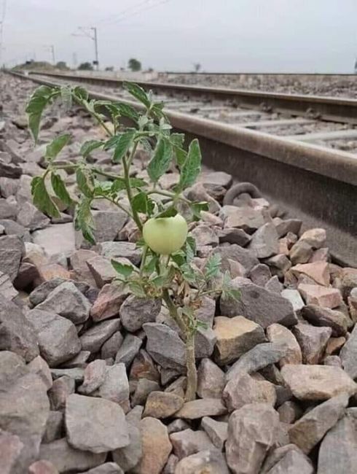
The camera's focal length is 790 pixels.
Query: Estimate the actual length of the tomato leaf seen at (191, 165). Measure in millimetres. Roughly is fine. Answer in a sentence.
Result: The actual length of the tomato leaf seen at (191, 165) is close to 48 mm.
Query: Quick question, how long is the tomato plant seen at (138, 200) in millimetres? Roughly is fine. Answer in a sentence.
Result: The object referred to as the tomato plant seen at (138, 200) is roughly 336 mm long.
Query: What is the true length of the serrated leaf seen at (38, 107), not its size in pixels in millimetres? Roughly is fine. Answer in a sentence.
Result: The span of the serrated leaf seen at (38, 107) along its longest direction is 55 mm.
Query: Edge to edge, how wide is the green tomato seen at (165, 234) in millimetres? Roughly is fine. Answer in a sentence.
Result: The span of the green tomato seen at (165, 234) from edge to edge is 42 mm.
